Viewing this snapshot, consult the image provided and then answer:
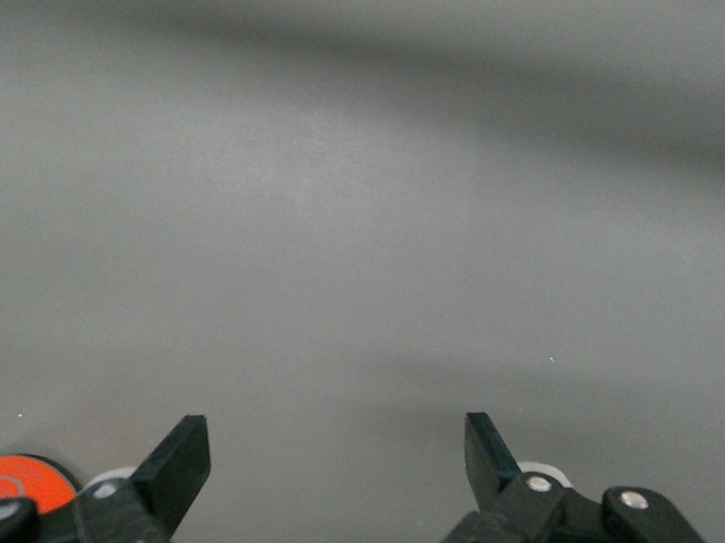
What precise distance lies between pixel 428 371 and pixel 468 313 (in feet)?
0.301

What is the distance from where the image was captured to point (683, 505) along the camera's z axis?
57.5 cm

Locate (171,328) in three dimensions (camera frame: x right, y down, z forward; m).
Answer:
(-0.261, 0.070, 0.587)

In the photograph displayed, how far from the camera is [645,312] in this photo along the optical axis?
561mm

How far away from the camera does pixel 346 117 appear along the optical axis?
560 mm

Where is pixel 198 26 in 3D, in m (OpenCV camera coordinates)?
(-0.215, -0.321, 0.559)

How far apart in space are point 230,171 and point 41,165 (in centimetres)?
25.6

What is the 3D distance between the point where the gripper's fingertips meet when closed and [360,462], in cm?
46.4

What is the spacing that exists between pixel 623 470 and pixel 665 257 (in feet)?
0.933

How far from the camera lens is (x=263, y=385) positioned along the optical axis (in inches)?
23.12

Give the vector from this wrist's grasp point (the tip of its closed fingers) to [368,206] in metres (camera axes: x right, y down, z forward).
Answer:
(0.014, -0.152, 0.401)

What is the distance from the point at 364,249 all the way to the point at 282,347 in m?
0.170

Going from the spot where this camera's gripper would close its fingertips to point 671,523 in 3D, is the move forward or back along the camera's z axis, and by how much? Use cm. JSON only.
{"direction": "back", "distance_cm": 7.4}

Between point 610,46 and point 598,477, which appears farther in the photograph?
point 598,477

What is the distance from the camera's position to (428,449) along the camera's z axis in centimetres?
58.4

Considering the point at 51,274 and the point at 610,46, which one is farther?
the point at 51,274

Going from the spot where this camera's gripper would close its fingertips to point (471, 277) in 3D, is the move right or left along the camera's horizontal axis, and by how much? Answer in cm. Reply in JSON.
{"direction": "right", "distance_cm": 14.7}

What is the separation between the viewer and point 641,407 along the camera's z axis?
569mm

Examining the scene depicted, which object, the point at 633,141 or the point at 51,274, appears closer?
the point at 633,141

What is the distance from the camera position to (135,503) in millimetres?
105

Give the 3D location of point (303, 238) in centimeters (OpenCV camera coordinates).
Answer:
(-8.2, -5.0, 57.2)

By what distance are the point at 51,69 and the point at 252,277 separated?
378 mm

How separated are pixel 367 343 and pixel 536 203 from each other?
0.925ft

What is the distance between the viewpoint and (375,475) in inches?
23.19

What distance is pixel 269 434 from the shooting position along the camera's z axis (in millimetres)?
591
